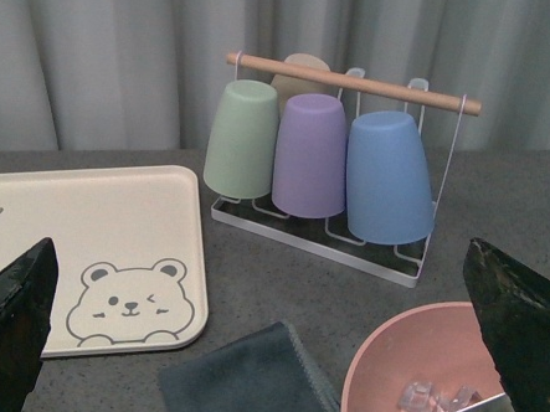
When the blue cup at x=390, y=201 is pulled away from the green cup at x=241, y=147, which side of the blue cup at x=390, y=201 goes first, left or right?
right
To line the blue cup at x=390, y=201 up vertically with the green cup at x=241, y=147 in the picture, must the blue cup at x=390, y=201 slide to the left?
yes
